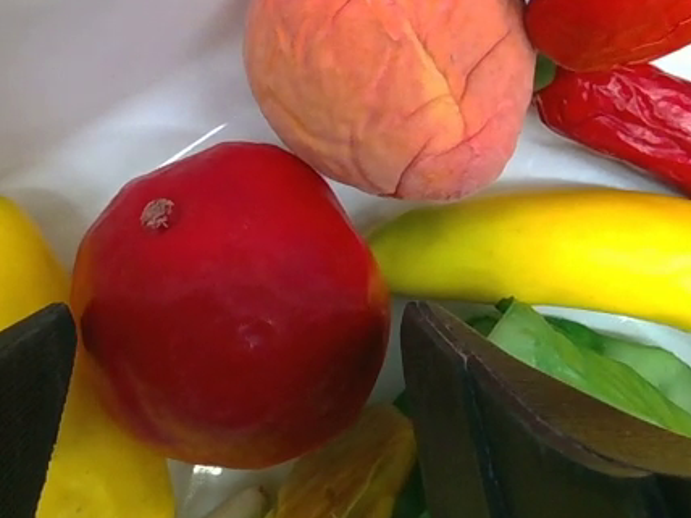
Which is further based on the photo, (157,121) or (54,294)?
(157,121)

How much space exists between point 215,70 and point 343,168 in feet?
0.168

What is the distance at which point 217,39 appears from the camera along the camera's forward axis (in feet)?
0.540

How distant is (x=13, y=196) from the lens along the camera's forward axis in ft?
0.560

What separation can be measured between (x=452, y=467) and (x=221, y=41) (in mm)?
110

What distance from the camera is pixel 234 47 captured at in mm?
170

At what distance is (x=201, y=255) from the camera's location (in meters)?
0.133

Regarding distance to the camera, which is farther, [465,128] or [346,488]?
[346,488]

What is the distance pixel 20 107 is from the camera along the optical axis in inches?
5.55

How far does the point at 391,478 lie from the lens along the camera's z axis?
162 mm

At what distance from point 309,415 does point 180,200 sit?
0.051m

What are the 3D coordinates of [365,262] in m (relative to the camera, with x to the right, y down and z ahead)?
(0.004, 0.001, 0.151)

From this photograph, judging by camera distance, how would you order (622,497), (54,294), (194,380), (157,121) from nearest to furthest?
(622,497)
(194,380)
(54,294)
(157,121)

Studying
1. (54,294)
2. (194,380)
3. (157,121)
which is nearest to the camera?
(194,380)

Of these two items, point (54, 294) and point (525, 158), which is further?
point (525, 158)

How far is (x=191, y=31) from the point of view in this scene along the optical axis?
153mm

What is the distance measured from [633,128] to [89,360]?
5.60 inches

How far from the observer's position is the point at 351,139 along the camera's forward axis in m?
0.143

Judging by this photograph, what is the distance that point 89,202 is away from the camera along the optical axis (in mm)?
186

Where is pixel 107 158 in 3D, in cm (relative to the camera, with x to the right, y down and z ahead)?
(-6.5, -2.7, 18.4)

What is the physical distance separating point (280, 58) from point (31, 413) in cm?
8.4

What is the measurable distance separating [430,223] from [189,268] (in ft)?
0.233

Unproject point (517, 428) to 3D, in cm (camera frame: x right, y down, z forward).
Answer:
(2.0, 2.0, 8.7)
